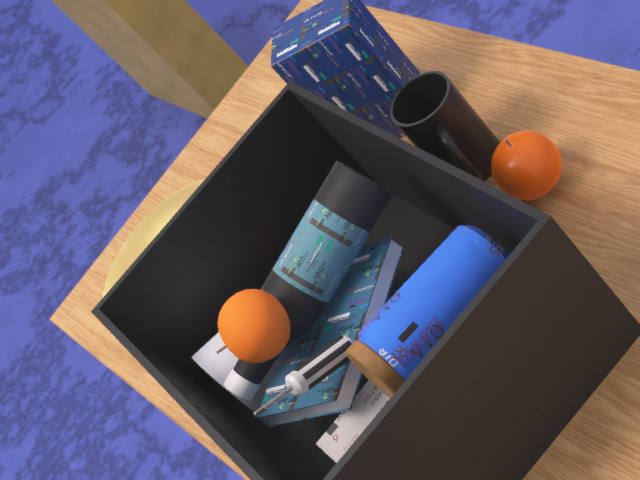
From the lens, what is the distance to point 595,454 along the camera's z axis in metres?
1.040

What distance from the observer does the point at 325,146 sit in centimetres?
133.2

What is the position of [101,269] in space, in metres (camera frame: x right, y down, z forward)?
(-0.273, 0.037, 1.617)

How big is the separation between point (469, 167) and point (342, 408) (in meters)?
0.275

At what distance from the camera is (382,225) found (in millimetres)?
1346

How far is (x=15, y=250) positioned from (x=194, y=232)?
2.002m

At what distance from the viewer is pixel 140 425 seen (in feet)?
8.268

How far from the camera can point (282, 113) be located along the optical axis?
1.290m

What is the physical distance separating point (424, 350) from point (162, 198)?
0.651 meters

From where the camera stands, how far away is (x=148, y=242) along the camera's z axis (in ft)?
5.136

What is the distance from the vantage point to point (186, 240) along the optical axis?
4.215 feet

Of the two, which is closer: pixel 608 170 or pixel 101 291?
pixel 608 170

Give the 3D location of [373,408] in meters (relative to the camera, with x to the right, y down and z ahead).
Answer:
(0.046, 0.144, 1.110)

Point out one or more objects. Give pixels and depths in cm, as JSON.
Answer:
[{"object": "mug", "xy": [446, 125], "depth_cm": 124.4}, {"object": "jar", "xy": [425, 308], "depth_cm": 106.1}]

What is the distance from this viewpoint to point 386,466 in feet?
3.215

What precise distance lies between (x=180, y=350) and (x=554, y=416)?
0.430 metres

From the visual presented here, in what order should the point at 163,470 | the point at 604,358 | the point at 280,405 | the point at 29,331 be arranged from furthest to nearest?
1. the point at 29,331
2. the point at 163,470
3. the point at 280,405
4. the point at 604,358

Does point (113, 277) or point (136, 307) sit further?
point (113, 277)
